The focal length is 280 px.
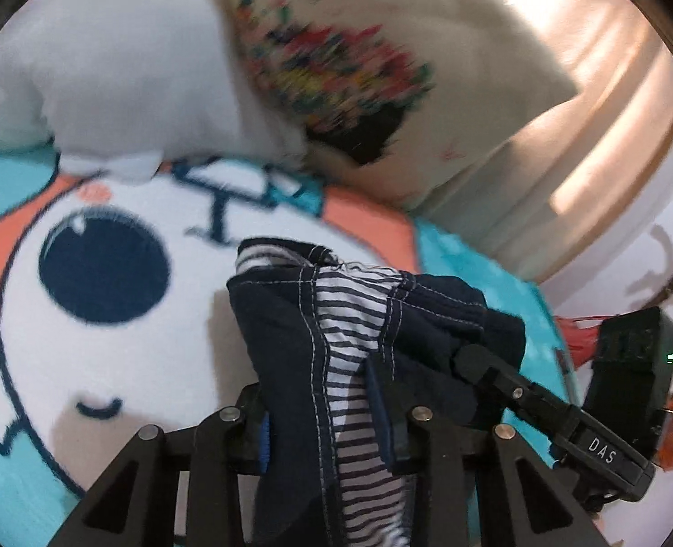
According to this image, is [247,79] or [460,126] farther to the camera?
[460,126]

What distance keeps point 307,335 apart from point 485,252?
0.528 metres

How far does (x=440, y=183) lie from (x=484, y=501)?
13.31 inches

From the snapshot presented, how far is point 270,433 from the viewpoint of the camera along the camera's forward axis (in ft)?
0.250

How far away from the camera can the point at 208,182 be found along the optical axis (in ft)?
0.722

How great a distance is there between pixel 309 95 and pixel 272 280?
0.189m

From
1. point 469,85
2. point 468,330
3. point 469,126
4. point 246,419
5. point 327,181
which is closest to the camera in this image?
point 246,419

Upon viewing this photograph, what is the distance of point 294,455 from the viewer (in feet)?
0.244

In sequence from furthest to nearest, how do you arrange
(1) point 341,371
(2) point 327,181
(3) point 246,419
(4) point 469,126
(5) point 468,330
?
(2) point 327,181 → (4) point 469,126 → (5) point 468,330 → (1) point 341,371 → (3) point 246,419

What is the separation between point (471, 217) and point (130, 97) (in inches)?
19.35

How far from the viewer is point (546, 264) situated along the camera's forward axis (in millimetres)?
556

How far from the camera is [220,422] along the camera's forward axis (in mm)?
67

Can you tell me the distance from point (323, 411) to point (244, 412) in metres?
0.027

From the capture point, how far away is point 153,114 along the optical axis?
0.517 ft

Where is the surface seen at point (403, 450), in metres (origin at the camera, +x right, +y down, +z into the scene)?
(0.019, 0.048, 0.063)

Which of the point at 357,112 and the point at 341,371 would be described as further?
the point at 357,112

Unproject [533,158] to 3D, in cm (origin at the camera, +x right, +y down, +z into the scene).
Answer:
(31.4, -18.8, 33.5)

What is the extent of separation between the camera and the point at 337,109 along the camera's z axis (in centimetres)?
22.0

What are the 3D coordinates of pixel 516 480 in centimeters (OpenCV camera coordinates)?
(4.4, 4.9, 4.2)

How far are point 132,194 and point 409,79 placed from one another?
24.3 centimetres

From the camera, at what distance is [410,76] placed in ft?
0.602

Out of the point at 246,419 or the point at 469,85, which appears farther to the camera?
the point at 469,85

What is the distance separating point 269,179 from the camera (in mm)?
262
